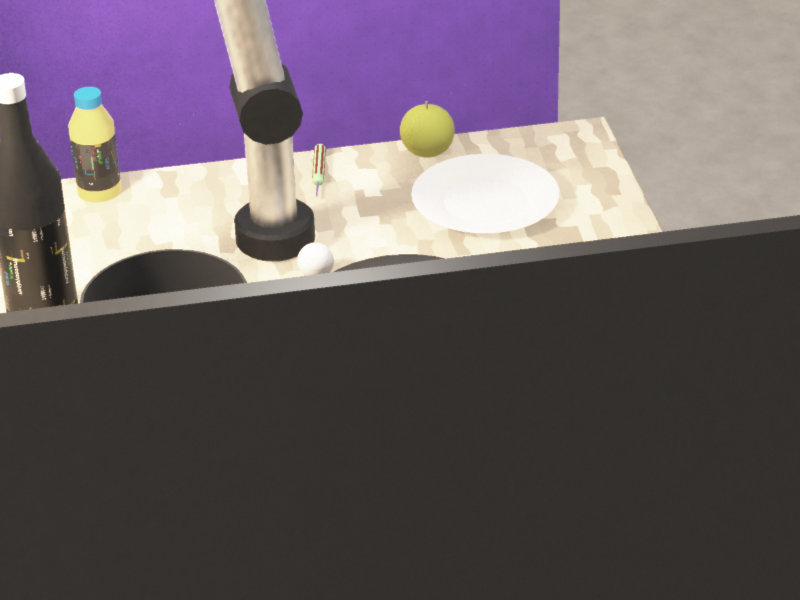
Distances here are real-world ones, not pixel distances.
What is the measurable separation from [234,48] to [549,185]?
0.431m

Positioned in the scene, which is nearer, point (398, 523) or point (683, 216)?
point (398, 523)

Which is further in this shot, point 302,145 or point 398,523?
point 302,145

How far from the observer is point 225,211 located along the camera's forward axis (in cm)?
246.8

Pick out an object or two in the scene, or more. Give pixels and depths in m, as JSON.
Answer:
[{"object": "ball", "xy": [315, 259], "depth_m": 2.325}, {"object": "screwdriver", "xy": [318, 166], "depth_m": 2.518}]

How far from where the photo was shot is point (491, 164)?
2.515 metres

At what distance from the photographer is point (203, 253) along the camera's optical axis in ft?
7.310

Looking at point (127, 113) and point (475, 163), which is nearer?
point (475, 163)

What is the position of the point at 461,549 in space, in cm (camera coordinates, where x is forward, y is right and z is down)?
(194.2, 5.6, 22.5)

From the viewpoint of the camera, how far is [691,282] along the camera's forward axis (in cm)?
181.6

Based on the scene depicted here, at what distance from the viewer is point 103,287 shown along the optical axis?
221.5cm

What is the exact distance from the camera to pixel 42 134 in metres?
2.808

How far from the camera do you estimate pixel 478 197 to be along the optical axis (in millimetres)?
2471

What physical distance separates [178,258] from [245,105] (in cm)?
17.7

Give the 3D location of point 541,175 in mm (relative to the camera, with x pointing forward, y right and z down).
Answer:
(2489, 164, -144)

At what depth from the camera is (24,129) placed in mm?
2135

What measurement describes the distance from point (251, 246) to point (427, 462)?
1.864 ft

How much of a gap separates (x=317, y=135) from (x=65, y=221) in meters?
0.729
